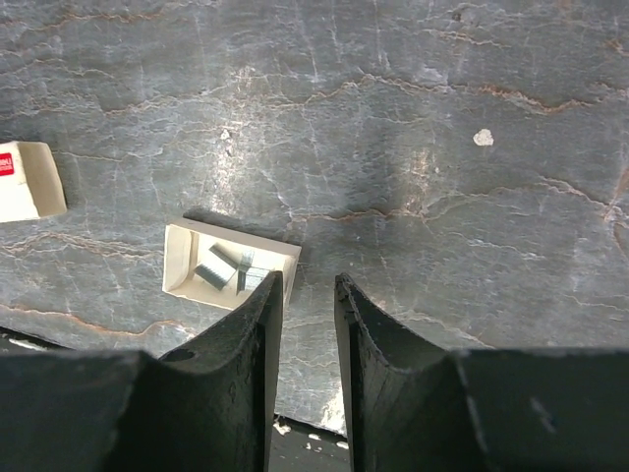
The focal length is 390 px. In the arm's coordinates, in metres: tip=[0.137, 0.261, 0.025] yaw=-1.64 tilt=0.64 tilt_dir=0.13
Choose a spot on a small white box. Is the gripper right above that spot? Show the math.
Small white box: at (31, 191)
Going straight down, the gripper lands at: (312, 269)
Offset right in the picture ≈ -0.115 m
Offset up in the picture ≈ 0.034 m
Picture right, in the arm's axes = (cos(yaw), sin(yaw)) = (cos(-1.64), sin(-1.64)) = (-0.069, -0.998)
Picture up, in the arm's axes = (-sin(yaw), cos(yaw)) = (0.998, -0.069)
Move = offset right · picture right + offset up · picture up = -0.115 · (-0.069, -0.998) + 0.034 · (0.998, -0.069) = (0.042, 0.112) m
Target = tip + move = (0.137, 0.261) + (0.042, 0.112) = (0.179, 0.373) m
Length of the move = √(0.042² + 0.112²) = 0.120 m
Lined up (within 0.02 m)? 0.120 ≥ 0.02, so no
